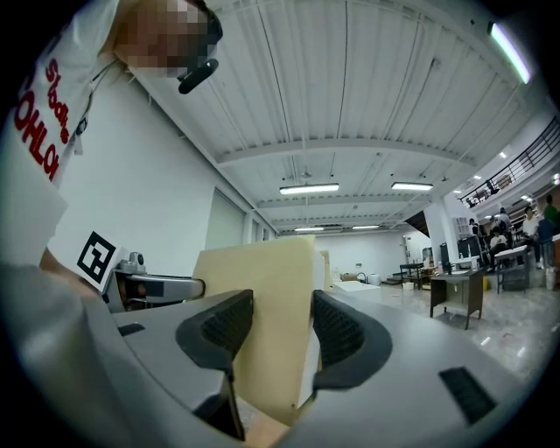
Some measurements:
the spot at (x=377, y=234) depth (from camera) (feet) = 15.9
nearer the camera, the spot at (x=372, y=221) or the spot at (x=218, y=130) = spot at (x=218, y=130)
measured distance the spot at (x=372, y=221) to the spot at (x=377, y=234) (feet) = 2.6
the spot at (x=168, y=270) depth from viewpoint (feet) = 4.0
